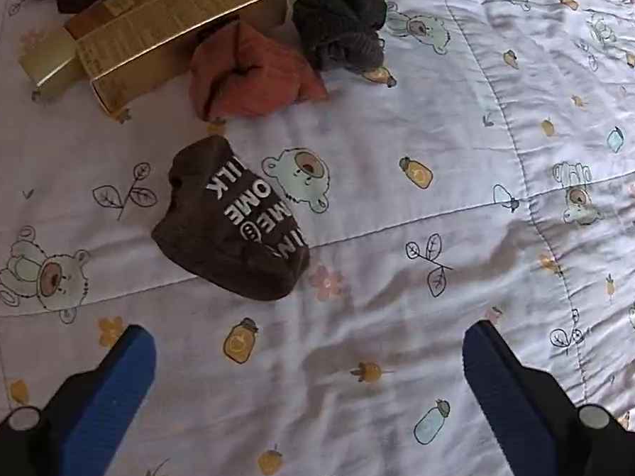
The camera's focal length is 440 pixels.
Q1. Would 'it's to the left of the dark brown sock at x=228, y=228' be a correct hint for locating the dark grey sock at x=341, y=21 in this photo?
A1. No.

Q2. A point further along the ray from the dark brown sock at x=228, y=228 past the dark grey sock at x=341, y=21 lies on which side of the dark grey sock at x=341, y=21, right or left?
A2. Right.

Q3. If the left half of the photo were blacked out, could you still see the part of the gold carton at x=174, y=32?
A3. No.

